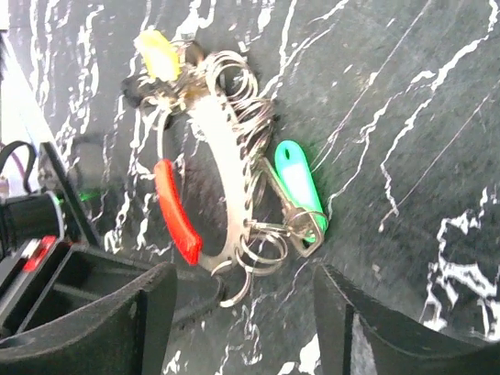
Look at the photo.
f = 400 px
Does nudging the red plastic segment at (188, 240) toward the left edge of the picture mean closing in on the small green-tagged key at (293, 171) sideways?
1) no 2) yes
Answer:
1)
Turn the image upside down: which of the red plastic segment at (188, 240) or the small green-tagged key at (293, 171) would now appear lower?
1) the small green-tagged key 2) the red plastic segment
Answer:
1)
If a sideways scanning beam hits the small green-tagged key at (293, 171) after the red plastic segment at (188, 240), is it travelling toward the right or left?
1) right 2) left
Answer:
1)
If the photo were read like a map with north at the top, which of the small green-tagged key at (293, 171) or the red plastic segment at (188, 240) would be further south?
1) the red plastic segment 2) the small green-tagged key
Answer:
1)
